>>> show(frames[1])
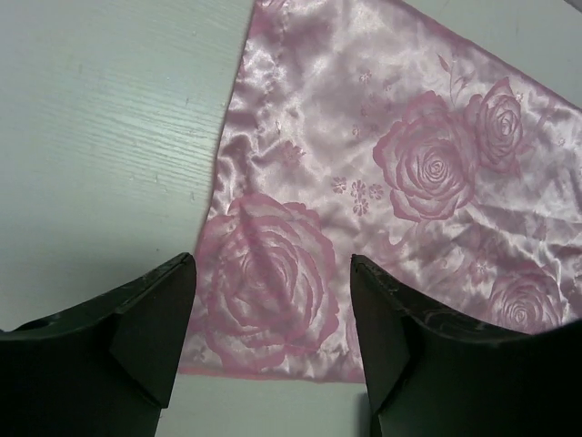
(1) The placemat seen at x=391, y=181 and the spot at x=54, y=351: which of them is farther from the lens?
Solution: placemat seen at x=391, y=181
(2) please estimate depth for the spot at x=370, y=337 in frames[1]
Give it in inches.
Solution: 4.5
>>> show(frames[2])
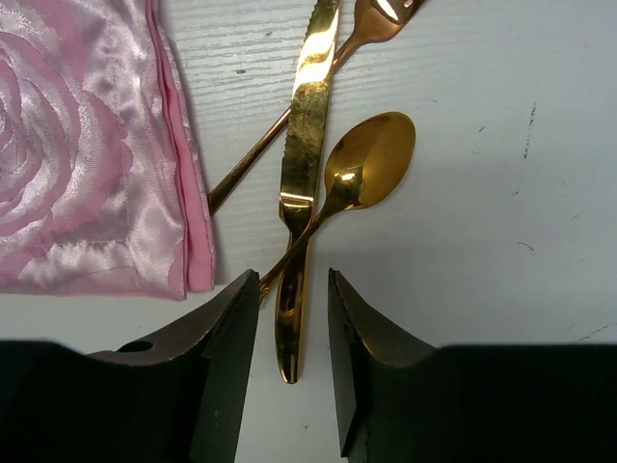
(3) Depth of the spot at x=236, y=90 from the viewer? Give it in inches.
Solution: 7.3
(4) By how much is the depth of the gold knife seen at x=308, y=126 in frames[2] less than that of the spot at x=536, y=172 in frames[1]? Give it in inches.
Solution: 10.4
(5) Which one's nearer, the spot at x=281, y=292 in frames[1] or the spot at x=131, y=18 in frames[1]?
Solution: spot at x=131, y=18 in frames[1]
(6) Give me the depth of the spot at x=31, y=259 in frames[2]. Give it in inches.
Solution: 8.4
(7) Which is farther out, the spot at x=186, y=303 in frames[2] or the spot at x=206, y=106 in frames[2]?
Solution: spot at x=186, y=303 in frames[2]
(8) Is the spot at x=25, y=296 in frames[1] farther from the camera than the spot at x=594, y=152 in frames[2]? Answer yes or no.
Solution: yes
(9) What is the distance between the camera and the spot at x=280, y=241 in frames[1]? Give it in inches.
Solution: 13.0
